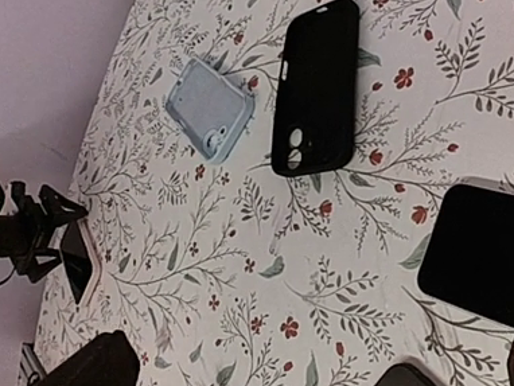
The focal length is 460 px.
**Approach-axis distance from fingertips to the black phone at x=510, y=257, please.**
11.1 centimetres

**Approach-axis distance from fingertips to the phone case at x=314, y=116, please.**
27.3 centimetres

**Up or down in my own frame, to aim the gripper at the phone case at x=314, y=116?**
Down

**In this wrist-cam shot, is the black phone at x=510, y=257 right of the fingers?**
Yep

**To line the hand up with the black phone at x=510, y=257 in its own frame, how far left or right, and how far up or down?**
10.4 centimetres right, 7.2 centimetres down

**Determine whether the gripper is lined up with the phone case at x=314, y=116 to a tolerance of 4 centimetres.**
Nope

